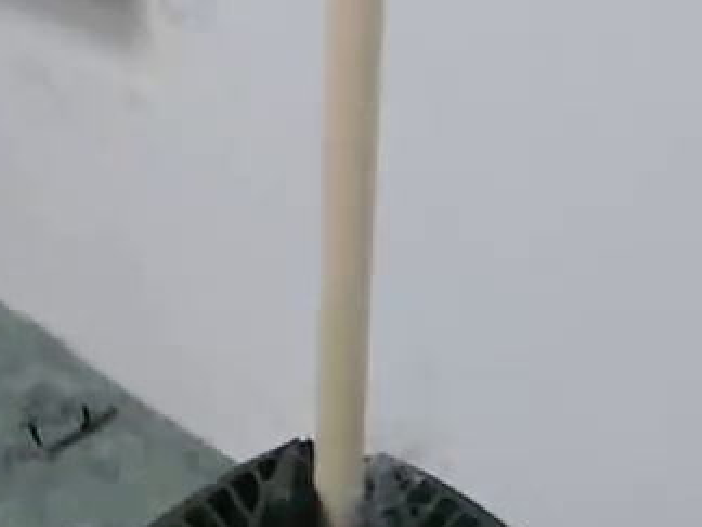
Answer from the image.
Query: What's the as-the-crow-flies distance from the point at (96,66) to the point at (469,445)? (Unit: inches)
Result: roughly 12.3 in
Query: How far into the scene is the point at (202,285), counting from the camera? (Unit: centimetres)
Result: 56.2 cm or so.
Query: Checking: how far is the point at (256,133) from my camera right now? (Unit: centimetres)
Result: Estimated at 50.7 cm.
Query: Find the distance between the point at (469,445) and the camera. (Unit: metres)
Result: Approximately 0.456 m.
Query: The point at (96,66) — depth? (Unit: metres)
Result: It's about 0.584 m away.
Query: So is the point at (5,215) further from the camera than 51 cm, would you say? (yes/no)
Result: Yes
